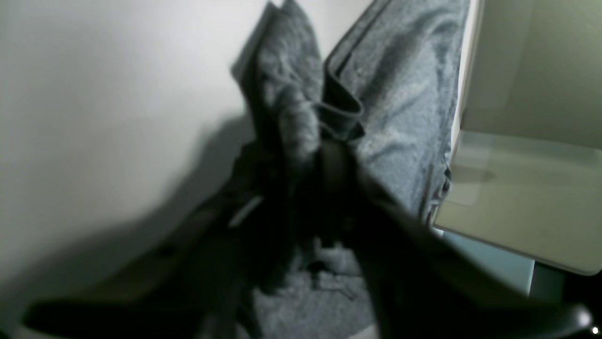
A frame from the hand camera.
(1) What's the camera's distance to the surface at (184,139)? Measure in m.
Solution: roughly 0.081 m
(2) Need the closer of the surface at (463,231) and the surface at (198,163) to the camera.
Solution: the surface at (198,163)
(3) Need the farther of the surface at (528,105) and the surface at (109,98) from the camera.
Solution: the surface at (528,105)
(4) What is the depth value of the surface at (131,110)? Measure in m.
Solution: roughly 0.067 m
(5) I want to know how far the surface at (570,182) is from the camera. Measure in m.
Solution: roughly 0.795 m
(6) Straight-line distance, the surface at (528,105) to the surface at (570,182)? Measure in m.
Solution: roughly 0.315 m
